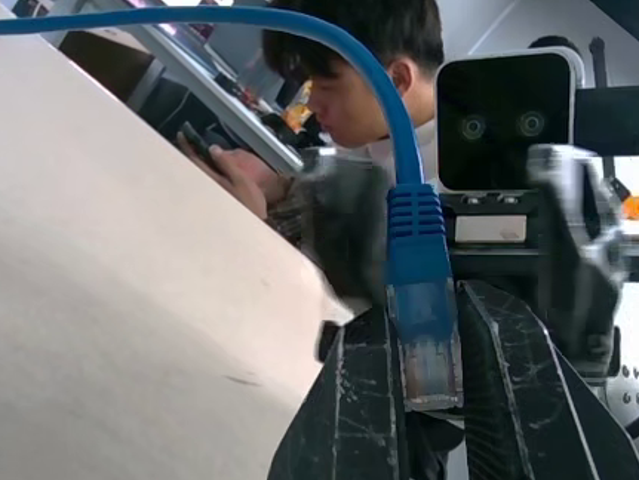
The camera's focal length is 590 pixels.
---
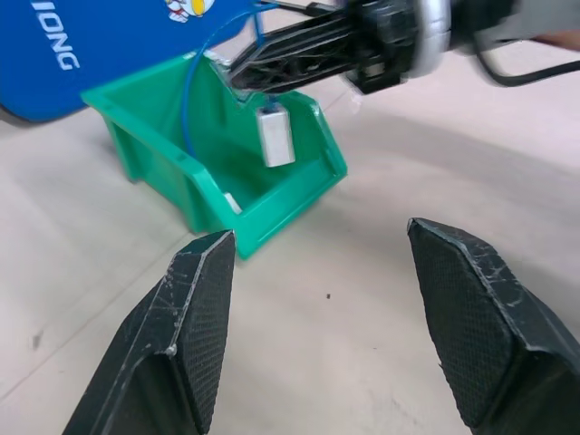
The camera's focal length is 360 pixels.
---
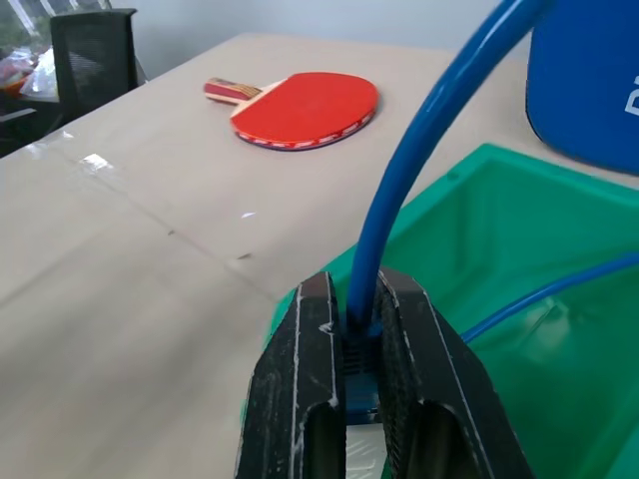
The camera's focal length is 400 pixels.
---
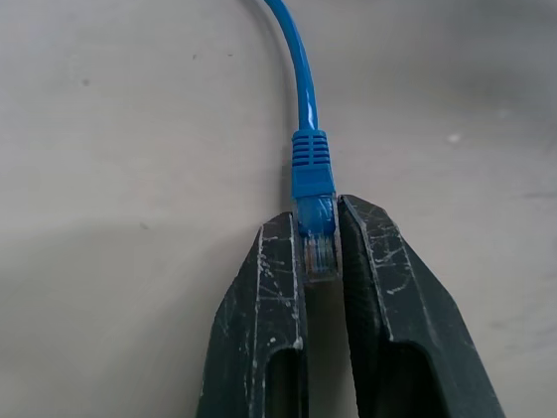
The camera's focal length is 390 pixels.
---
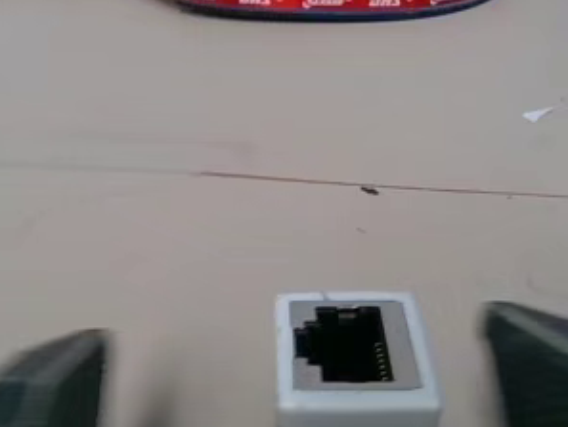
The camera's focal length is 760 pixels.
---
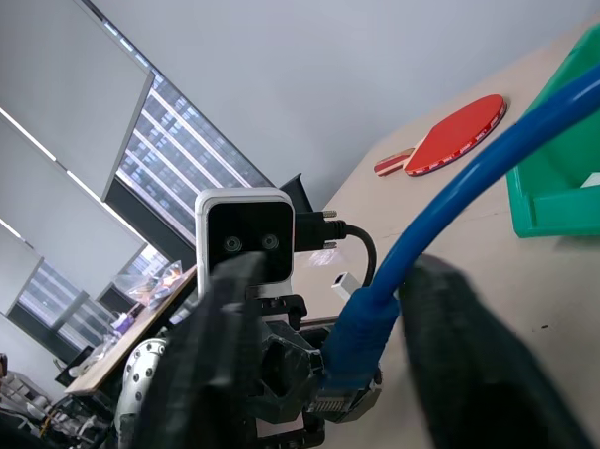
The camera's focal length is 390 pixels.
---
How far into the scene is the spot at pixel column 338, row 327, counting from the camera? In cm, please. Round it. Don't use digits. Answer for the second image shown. twenty-three centimetres
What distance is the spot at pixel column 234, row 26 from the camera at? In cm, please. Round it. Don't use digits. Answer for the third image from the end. fourteen centimetres
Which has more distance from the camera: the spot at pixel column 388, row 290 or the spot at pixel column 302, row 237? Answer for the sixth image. the spot at pixel column 302, row 237
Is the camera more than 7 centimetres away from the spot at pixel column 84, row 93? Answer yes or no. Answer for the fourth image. yes
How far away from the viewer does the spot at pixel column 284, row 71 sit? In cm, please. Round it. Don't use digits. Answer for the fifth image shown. twenty-four centimetres
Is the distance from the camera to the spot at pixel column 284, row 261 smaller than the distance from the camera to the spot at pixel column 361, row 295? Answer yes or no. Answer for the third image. no
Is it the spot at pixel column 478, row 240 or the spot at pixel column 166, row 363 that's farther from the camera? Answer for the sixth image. the spot at pixel column 478, row 240
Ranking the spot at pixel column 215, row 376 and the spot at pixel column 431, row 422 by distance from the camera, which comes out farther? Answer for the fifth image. the spot at pixel column 215, row 376
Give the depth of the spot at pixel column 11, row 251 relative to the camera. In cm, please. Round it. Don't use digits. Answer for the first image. twenty-seven centimetres
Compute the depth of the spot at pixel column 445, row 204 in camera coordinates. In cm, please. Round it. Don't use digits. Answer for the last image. seven centimetres
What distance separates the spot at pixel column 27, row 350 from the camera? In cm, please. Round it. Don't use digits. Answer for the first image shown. twenty-three centimetres
